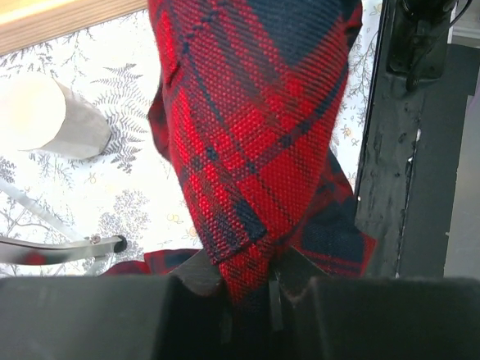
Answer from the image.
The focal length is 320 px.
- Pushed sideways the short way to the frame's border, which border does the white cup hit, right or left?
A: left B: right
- A
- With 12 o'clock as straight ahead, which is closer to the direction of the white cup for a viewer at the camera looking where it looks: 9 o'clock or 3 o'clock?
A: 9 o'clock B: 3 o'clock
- A
